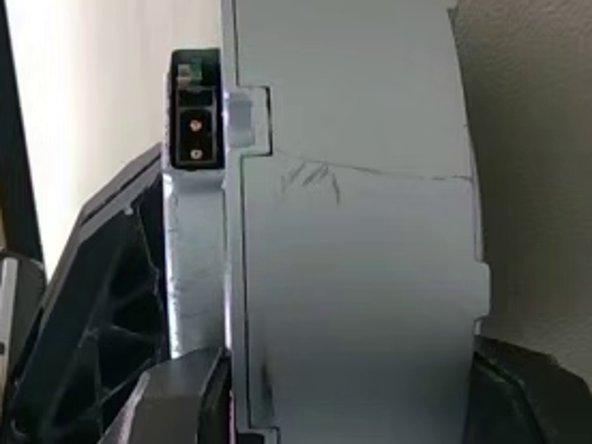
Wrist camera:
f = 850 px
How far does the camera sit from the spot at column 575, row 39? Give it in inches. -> 4.3in
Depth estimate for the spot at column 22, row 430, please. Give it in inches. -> 6.7in
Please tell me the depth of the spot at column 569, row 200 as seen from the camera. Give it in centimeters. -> 11.5cm
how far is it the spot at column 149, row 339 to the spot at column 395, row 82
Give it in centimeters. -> 9.2cm
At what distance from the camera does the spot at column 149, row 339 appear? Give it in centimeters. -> 16.5cm
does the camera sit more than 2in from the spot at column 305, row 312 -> yes
